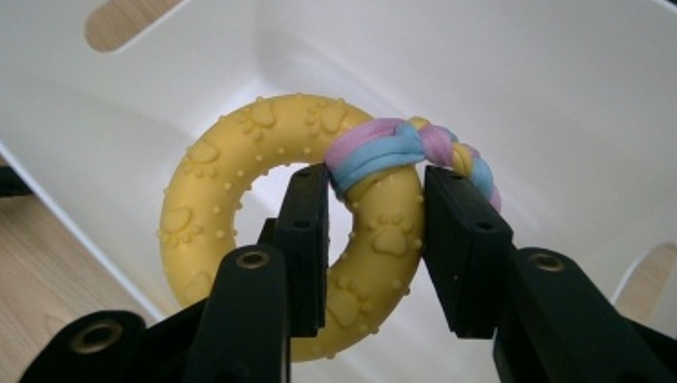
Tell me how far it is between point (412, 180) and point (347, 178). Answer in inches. 0.6 in
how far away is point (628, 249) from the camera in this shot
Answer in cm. 24.3 cm
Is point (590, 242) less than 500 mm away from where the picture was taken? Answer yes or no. yes
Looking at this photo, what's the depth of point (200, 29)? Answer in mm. 230 mm
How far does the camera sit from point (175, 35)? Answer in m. 0.220 m
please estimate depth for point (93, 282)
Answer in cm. 24.7 cm
